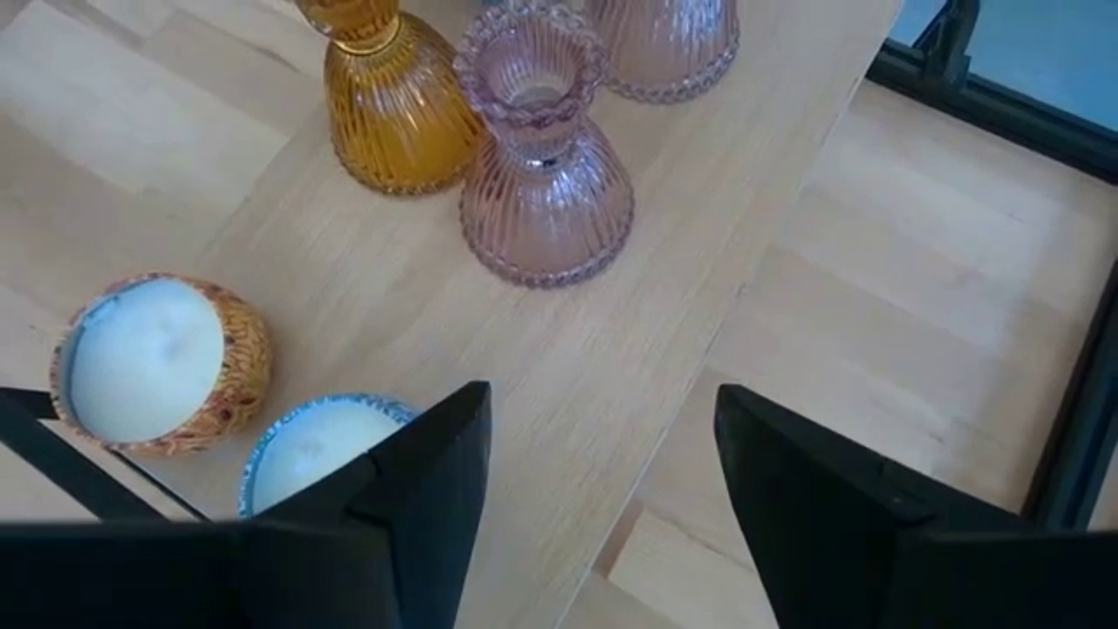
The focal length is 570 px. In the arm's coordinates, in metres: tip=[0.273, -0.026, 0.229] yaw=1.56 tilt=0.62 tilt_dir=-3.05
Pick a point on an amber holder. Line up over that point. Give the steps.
Amber holder: pixel (388, 96)
Spot straight below the gripper: (604, 433)
Gap right in the image: about -0.075 m
Gap up in the image: about 0.115 m
Image right, in the arm's axes = (cos(yaw), sin(yaw)) = (cos(1.56), sin(1.56)) = (0.011, 1.000)
Image up, in the arm's axes = (-sin(yaw), cos(yaw)) = (-1.000, 0.011)
Move = gap right * image right + gap up * image up = -0.075 * (0.011, 1.000) + 0.115 * (-1.000, 0.011) = (-0.116, -0.074) m
Goal = tip + move = (0.273, -0.026) + (-0.116, -0.074) = (0.157, -0.100) m
Length of the move = sqrt((-0.116)^2 + (-0.074)^2) = 0.138 m
Lined up to begin with (within 0.02 m)? 0.138 >= 0.02, so no
